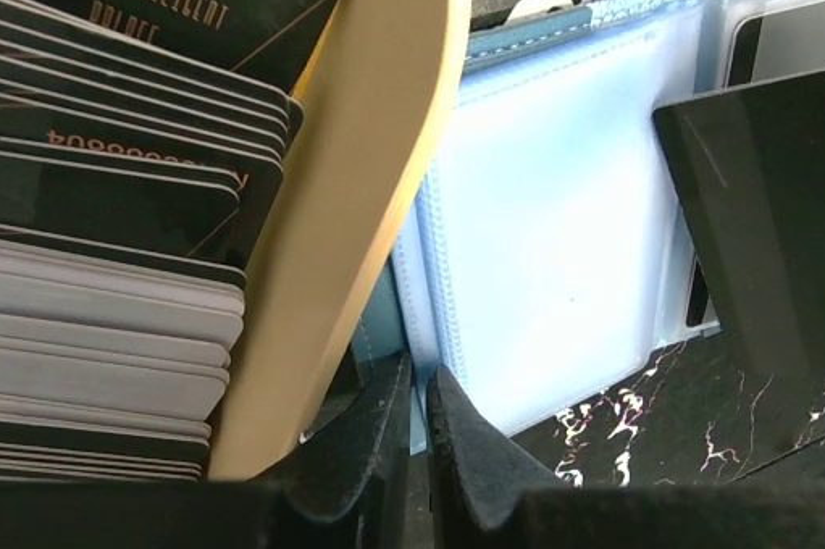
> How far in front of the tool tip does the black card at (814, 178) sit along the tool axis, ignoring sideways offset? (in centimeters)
That'd be 1.8 cm.
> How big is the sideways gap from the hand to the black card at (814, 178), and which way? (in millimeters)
80 mm right.
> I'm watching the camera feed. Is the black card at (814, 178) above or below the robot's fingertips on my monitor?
The black card at (814, 178) appears above the robot's fingertips in the photo.
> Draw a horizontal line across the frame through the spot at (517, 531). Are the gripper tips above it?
Yes.
